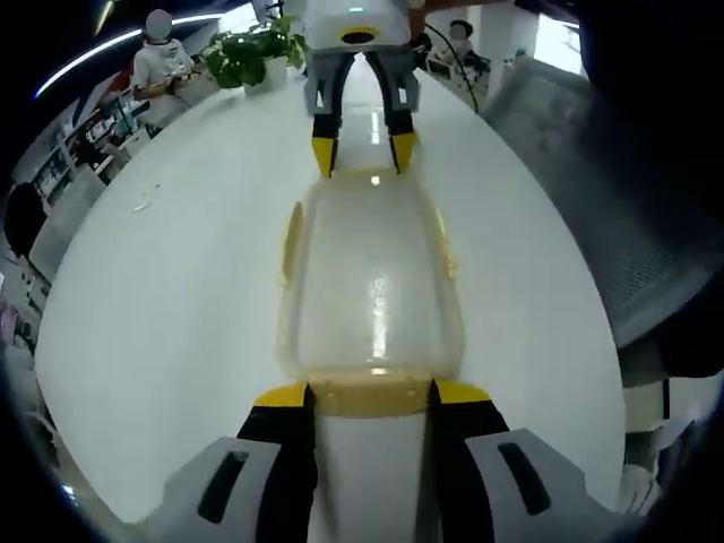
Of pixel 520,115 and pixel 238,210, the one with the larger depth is pixel 520,115.
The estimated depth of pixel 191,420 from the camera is 104mm.
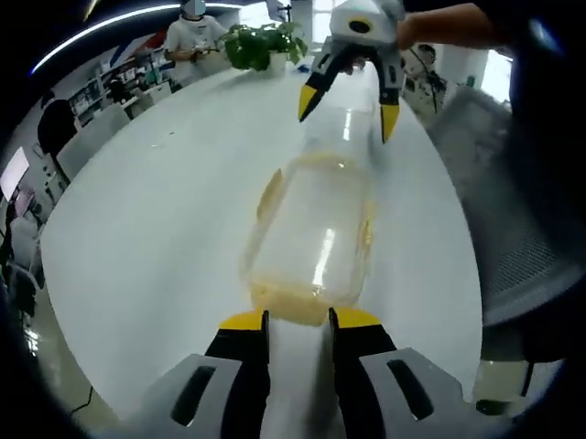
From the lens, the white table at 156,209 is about 216mm away.
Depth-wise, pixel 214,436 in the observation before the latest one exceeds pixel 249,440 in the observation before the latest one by 43mm.
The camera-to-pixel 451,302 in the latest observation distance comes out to 135mm.
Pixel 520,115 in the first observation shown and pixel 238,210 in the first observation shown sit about 445mm from each other.
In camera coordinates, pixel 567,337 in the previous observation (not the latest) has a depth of 127mm.
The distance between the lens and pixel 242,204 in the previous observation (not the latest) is 217mm.
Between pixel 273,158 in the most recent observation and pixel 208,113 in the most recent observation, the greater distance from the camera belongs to pixel 208,113 in the most recent observation.
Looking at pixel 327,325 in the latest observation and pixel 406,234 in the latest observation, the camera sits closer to pixel 327,325 in the latest observation.
